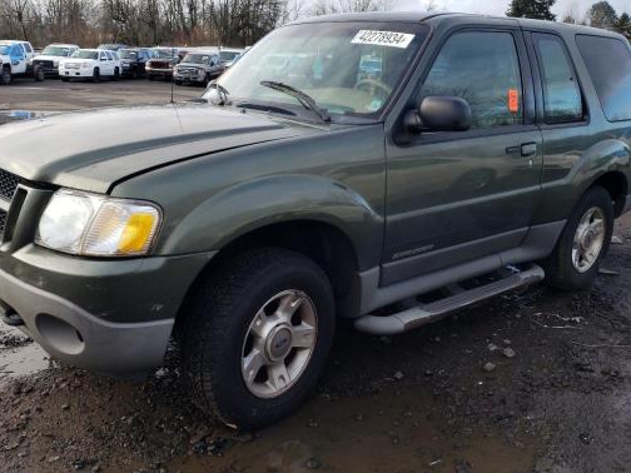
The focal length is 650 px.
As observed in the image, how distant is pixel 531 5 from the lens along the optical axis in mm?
65653

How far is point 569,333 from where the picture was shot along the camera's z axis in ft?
14.5

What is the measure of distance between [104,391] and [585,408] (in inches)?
99.1

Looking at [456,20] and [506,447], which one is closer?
[506,447]

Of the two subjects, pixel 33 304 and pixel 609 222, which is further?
pixel 609 222

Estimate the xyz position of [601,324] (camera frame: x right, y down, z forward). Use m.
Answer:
(1.99, 0.61, 4.59)

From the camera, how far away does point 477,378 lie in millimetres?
3708

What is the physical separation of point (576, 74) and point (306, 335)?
2.85 meters

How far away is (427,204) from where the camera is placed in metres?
3.49

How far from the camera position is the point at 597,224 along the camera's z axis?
512cm

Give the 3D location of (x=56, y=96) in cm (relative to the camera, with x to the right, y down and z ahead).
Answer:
(-947, -511, 2342)

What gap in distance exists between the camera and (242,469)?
9.20 ft

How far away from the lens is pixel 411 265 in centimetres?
356

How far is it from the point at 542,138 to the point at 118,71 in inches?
1400

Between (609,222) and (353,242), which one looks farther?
(609,222)

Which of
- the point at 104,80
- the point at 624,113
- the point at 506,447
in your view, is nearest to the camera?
the point at 506,447

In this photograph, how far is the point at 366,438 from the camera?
3085mm

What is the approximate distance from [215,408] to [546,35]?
331 centimetres

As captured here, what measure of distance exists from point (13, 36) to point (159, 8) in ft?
50.3

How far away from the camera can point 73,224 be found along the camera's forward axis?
250 centimetres

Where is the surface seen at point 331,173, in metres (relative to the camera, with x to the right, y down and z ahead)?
(0.07, -0.29, 3.01)

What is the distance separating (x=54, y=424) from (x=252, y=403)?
37.5 inches

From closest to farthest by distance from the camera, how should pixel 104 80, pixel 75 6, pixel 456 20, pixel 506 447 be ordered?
pixel 506 447 → pixel 456 20 → pixel 104 80 → pixel 75 6
